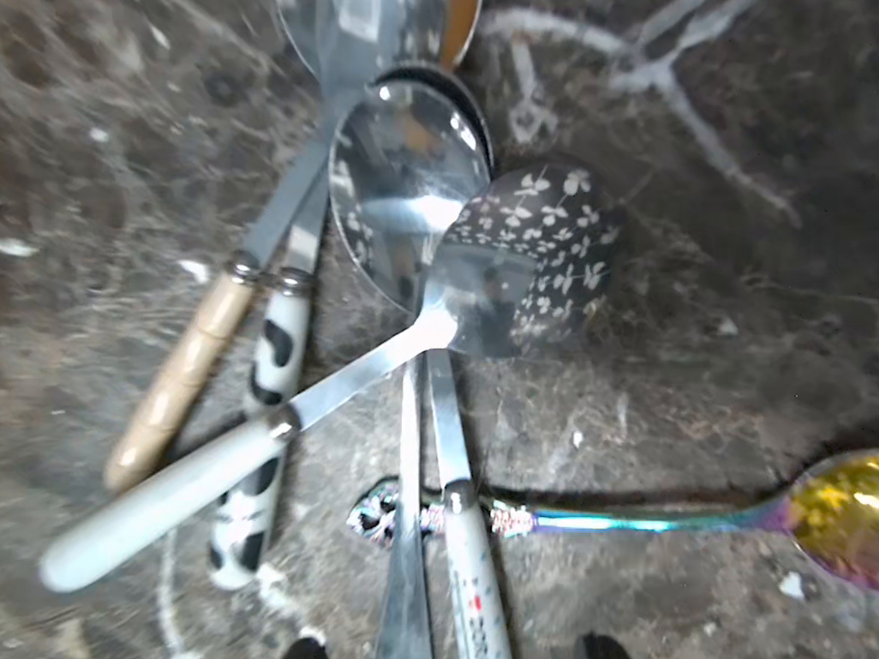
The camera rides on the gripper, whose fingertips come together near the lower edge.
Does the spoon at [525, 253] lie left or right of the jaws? With respect to the fingers, the spoon at [525, 253] is located on the right.
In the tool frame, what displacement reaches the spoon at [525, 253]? In the gripper's frame, the offset from the fingertips to the spoon at [525, 253] is 18 millimetres right, 41 millimetres up and 70 millimetres forward.
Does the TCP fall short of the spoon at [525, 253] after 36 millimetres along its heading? yes
